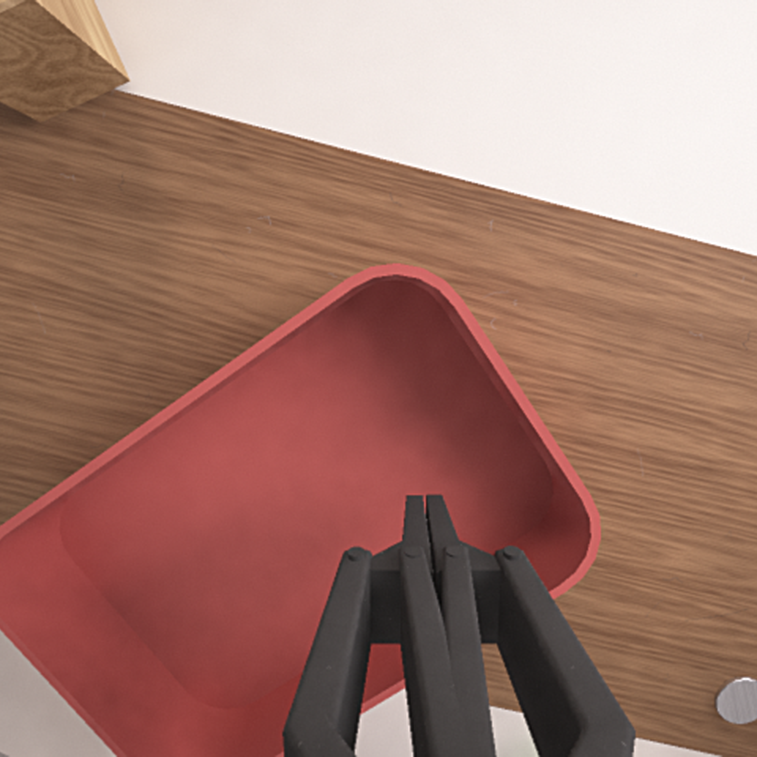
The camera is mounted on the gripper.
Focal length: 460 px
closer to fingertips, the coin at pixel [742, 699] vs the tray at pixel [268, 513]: tray
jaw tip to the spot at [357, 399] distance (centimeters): 5.5
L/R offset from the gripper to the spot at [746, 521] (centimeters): 14.0 right
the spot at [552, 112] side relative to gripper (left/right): right
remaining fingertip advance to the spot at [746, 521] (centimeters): 3.4
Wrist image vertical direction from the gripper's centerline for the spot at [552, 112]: up
